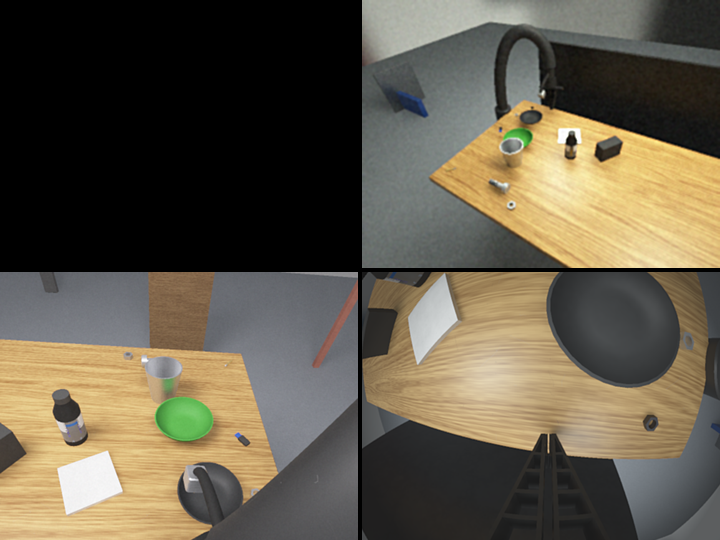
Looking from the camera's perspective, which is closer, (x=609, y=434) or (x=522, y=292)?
(x=522, y=292)

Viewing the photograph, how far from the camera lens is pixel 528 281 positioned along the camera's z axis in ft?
0.328

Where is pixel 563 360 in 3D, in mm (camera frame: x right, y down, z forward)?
(20, -41, 121)

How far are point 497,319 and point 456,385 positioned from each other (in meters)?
0.092

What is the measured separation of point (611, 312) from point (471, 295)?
0.150 metres

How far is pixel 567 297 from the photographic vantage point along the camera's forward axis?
9.1cm

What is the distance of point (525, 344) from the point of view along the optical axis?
0.400ft

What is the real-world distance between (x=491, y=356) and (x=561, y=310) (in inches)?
3.16

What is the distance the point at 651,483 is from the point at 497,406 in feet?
6.200

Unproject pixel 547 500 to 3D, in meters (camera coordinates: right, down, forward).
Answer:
(0.014, 0.218, 0.274)

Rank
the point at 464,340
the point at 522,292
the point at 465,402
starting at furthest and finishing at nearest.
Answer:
1. the point at 465,402
2. the point at 464,340
3. the point at 522,292

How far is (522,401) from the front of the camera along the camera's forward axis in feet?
0.458

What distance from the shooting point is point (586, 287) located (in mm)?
88

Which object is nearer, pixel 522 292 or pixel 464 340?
pixel 522 292

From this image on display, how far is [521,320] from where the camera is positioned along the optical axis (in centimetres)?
11.5

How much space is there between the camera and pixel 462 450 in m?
0.422

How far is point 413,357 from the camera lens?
0.150 metres

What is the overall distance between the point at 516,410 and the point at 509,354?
5.8cm

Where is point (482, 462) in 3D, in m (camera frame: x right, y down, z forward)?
(-0.181, 0.173, 0.377)

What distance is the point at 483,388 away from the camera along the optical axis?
14.3cm

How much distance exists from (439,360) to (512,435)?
138mm

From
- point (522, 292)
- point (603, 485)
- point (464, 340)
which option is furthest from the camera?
point (603, 485)
